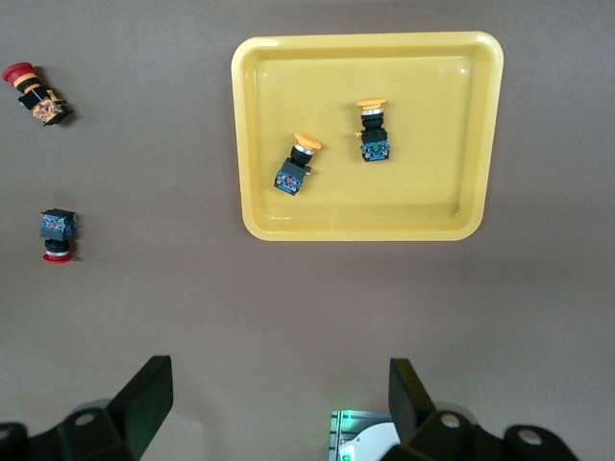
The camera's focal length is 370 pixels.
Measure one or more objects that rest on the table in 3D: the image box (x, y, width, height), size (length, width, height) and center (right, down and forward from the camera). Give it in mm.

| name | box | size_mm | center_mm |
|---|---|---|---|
| yellow tray | [232, 32, 272, 208] | [330, 261, 28] | [74, -116, 497] |

